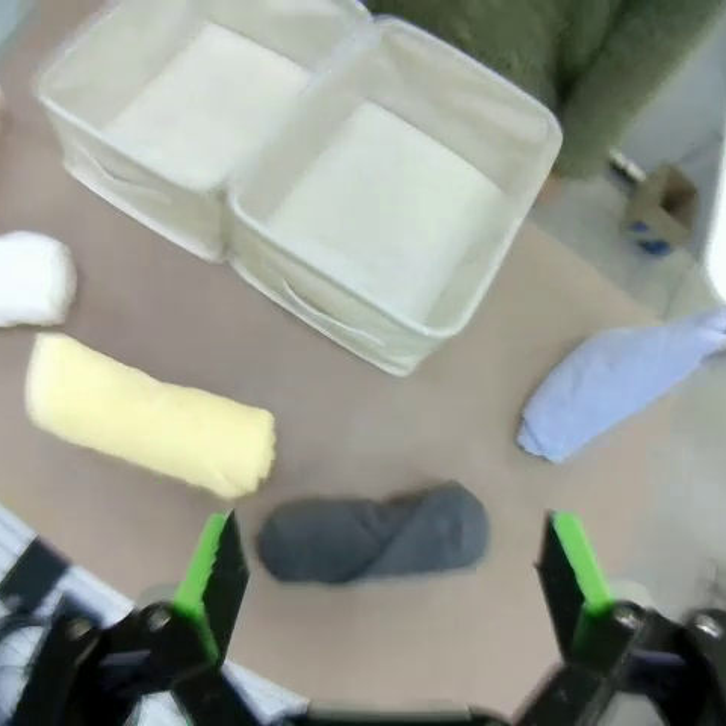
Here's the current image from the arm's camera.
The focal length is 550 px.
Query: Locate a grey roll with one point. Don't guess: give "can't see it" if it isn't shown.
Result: <372, 533>
